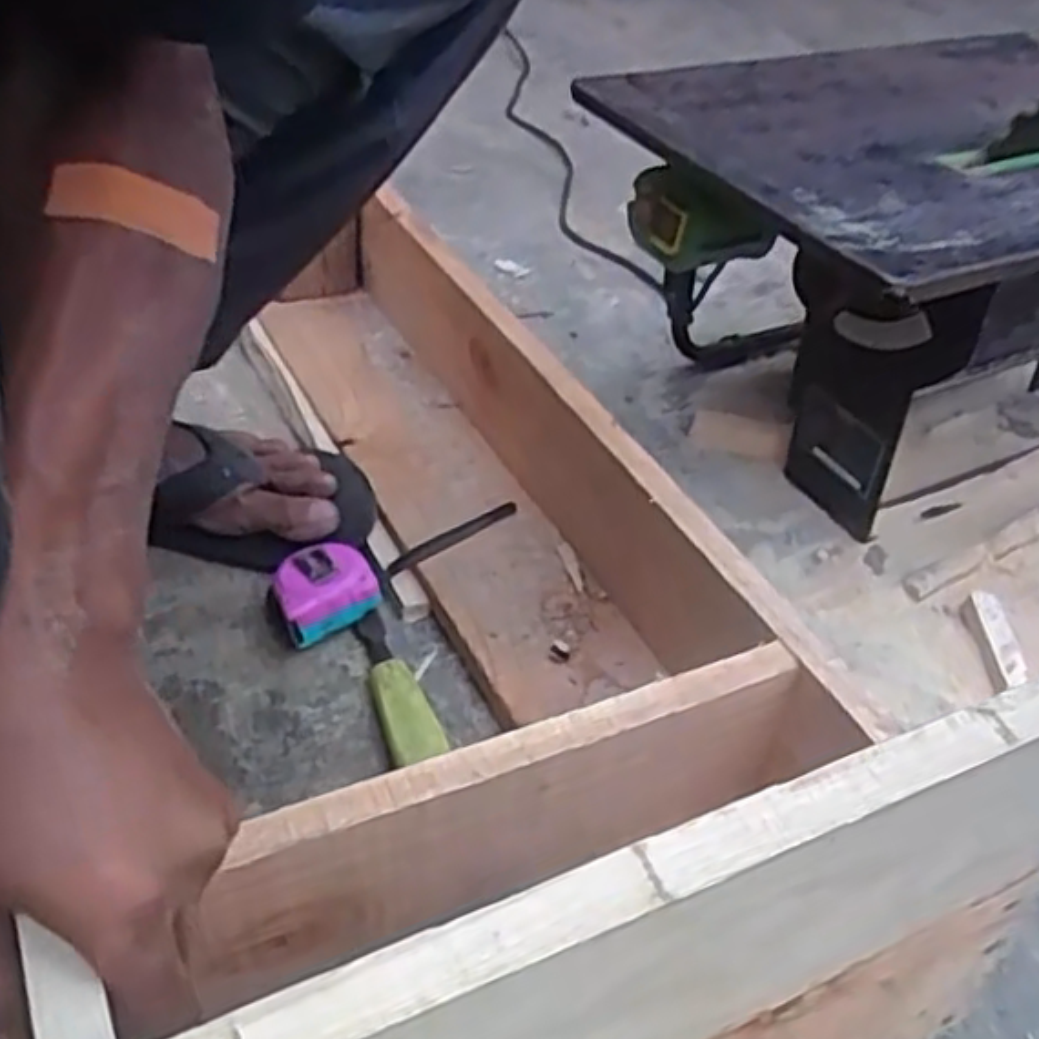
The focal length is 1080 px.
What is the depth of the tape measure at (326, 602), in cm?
65.8
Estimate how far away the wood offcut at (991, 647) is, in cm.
70.6
